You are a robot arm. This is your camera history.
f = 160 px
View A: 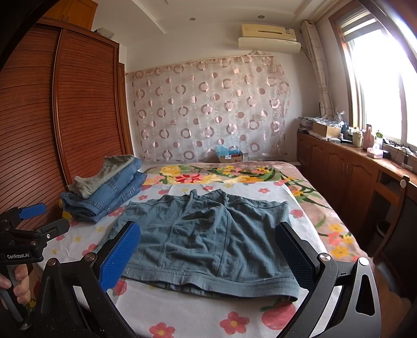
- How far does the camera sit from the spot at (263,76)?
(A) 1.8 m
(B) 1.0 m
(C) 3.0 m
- A
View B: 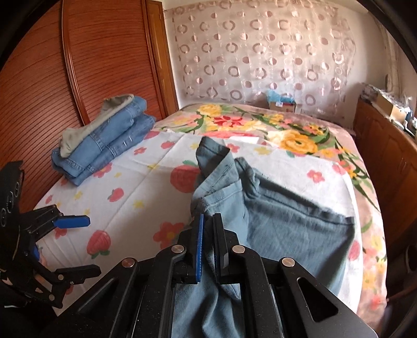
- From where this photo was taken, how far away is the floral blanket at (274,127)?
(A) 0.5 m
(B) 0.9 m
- B
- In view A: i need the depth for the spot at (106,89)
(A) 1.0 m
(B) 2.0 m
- A
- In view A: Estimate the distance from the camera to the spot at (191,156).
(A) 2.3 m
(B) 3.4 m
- A
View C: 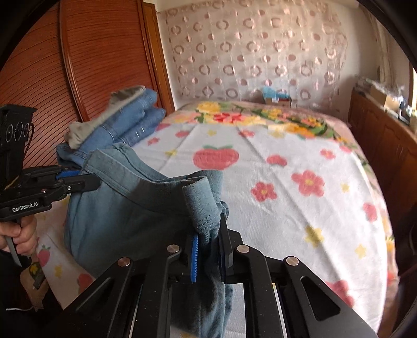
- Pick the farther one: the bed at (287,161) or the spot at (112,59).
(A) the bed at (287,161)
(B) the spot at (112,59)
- B
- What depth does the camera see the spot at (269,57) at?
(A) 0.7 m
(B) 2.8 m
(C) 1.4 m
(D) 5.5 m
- C
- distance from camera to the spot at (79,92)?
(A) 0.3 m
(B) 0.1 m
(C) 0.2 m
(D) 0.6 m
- D
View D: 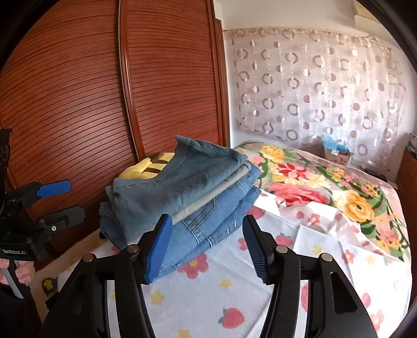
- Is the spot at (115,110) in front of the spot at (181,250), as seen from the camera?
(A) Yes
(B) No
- B
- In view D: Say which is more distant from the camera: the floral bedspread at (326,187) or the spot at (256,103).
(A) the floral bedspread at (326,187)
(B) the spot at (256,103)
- B
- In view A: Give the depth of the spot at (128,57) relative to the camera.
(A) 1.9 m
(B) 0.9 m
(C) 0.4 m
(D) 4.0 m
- A
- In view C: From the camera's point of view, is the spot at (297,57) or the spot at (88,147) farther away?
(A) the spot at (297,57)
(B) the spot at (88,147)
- A
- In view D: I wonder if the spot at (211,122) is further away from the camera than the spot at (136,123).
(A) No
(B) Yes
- B
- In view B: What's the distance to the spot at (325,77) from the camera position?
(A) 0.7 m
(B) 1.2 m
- B
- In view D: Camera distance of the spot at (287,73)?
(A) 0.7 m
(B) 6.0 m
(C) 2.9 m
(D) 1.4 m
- D
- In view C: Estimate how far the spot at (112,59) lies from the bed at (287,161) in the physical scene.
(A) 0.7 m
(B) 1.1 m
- B
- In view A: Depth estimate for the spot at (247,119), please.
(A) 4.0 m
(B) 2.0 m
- B
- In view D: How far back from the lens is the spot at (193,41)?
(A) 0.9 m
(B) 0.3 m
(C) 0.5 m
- A
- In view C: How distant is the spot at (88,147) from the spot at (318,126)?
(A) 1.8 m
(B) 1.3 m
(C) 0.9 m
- B
